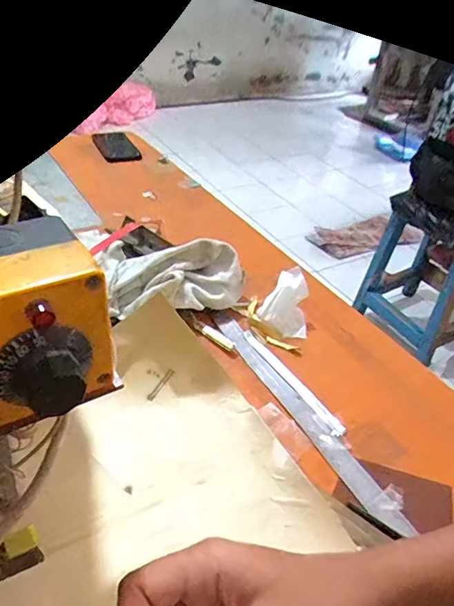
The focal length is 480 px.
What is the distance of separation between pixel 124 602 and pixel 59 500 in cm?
16.9

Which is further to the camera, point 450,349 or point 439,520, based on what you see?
point 450,349

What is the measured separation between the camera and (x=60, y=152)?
1.034 meters

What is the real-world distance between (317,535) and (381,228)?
7.790 ft

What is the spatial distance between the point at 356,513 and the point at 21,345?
1.072 feet

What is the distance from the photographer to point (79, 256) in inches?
9.17

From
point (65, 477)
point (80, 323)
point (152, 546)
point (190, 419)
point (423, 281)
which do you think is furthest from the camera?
point (423, 281)

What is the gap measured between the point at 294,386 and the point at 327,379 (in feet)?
0.123

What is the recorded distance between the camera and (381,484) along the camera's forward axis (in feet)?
1.457

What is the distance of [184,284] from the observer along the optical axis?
1.911 feet

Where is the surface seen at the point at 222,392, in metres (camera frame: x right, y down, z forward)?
(-0.005, 0.090, 0.485)

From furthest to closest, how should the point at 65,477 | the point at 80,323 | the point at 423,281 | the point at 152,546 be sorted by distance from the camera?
the point at 423,281 → the point at 65,477 → the point at 152,546 → the point at 80,323

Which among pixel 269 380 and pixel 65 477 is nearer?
pixel 65 477

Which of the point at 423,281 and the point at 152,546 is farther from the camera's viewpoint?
the point at 423,281

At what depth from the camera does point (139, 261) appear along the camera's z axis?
23.70 inches

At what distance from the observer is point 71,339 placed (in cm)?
23.1

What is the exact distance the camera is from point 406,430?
483 mm

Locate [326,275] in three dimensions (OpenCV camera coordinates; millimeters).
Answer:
(493, -136, 2393)

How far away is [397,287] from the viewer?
2.007m

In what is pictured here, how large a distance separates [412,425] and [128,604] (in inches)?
13.25

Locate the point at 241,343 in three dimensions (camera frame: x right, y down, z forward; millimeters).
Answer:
(17, 49, 579)

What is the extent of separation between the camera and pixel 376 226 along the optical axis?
102.17 inches

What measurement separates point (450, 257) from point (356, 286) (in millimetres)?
662
